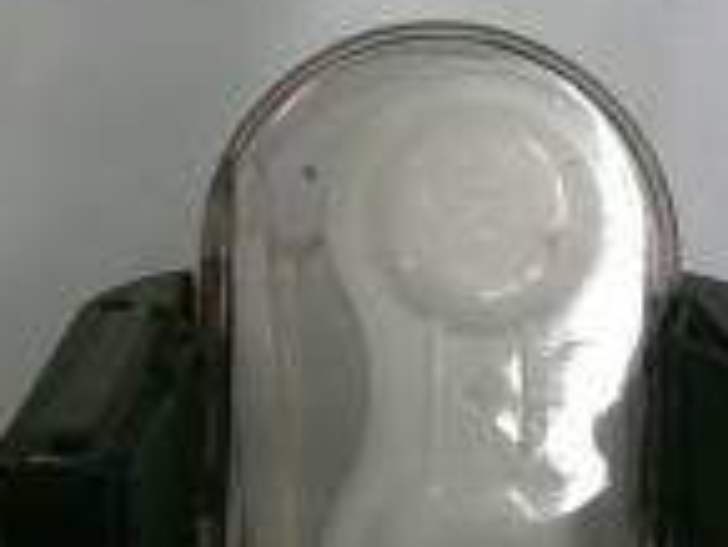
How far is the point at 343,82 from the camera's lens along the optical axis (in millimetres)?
82

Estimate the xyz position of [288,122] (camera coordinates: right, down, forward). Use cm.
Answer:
(-0.6, -1.1, 8.1)

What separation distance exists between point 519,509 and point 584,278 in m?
0.018

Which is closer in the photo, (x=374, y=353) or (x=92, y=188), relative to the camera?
(x=374, y=353)

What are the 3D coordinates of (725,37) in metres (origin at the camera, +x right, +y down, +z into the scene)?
(0.054, -0.036, 0.169)

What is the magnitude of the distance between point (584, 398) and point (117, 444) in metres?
0.034

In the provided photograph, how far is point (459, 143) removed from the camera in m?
0.081

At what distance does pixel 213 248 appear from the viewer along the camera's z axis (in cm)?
8.1

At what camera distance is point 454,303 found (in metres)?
0.079

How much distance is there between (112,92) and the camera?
171 mm

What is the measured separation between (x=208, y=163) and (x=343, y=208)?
0.301 feet

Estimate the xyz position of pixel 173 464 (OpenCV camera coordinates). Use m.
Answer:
(-0.014, 0.014, 0.079)

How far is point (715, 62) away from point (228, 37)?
0.244 feet

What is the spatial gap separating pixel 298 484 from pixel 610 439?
0.076 feet

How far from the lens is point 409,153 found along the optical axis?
8.1 cm

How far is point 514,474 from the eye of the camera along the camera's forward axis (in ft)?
0.257

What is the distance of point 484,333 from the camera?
0.261 feet

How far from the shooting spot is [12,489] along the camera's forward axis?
0.068 metres

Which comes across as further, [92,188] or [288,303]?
[92,188]
